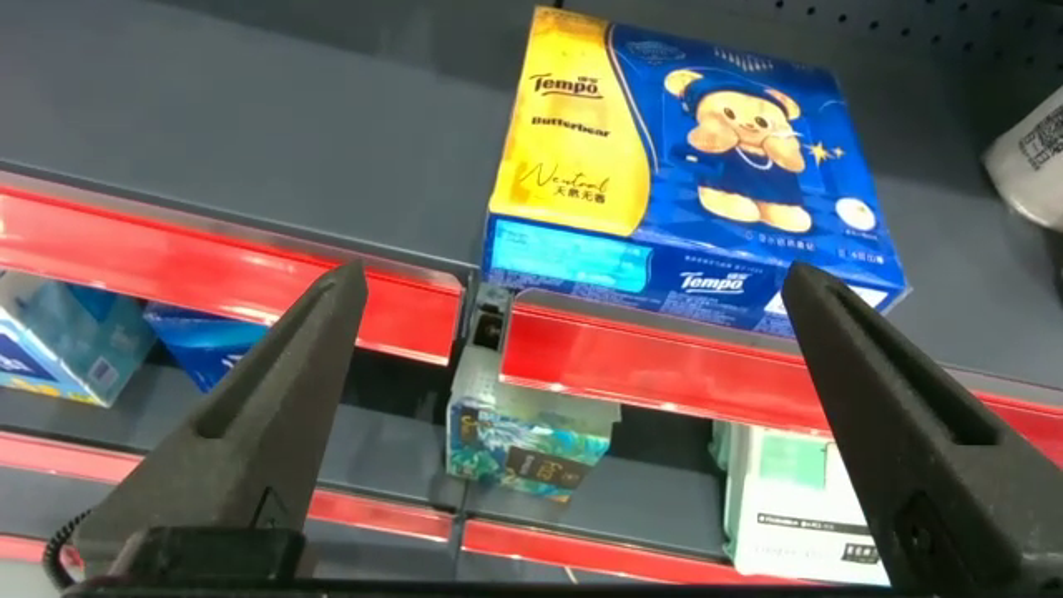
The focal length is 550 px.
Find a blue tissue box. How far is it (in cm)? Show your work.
Pixel: (681, 166)
Edge pixels: (505, 142), (887, 227)
Apparent size = √((887 − 505)² + (227 − 142)²) = 391 px
Physical size ≈ 15.5 cm
Depth = focal length × physical size ÷ apparent size = 550 × 15.5 ÷ 391 = 21.8 cm
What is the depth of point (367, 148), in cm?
26.4
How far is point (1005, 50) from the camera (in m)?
0.412
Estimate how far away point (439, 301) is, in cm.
22.8
